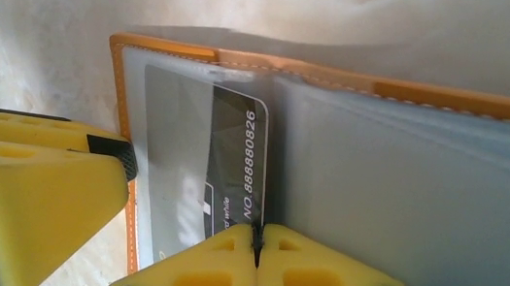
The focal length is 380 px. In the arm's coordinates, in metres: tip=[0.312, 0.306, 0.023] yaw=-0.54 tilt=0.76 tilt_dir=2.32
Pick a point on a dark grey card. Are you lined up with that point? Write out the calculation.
Dark grey card: pixel (236, 166)
Where the gripper would land if lowered vertically: (279, 232)
Offset right in the picture ~ -0.013 m
Offset up in the picture ~ 0.016 m
Picture right, in the arm's axes = (cos(yaw), sin(yaw)) = (cos(-0.54), sin(-0.54)) = (0.858, -0.514)
Picture up, in the arm's axes = (-sin(yaw), cos(yaw)) = (0.514, 0.858)
Move = offset right * picture right + offset up * picture up = -0.013 * (0.858, -0.514) + 0.016 * (0.514, 0.858) = (-0.003, 0.020) m
Goal = tip + move = (0.312, 0.306) + (-0.003, 0.020) = (0.309, 0.326) m
Distance to move = sqrt((-0.003)**2 + 0.020**2) = 0.02022 m
Lined up (within 0.02 m)? 0.02022 >= 0.02, so no
